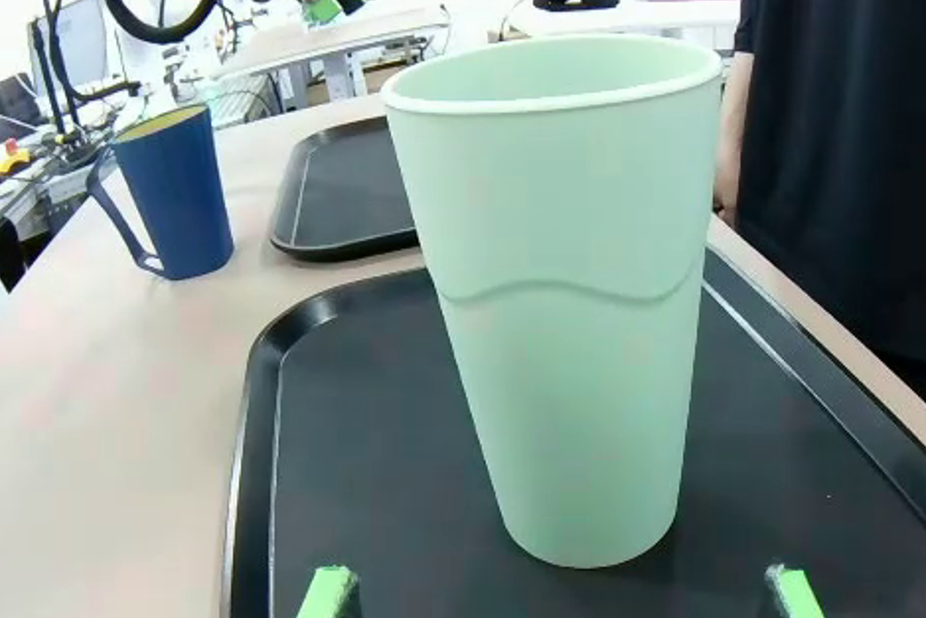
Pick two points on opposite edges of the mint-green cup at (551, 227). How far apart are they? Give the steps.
Actual size ≈ 17.4 cm
Opposite edges: (551, 38), (551, 561)
Size in pixels = 561 - 38 = 523 px
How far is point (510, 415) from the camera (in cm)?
20.5
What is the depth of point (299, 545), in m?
0.263
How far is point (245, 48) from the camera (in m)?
1.812
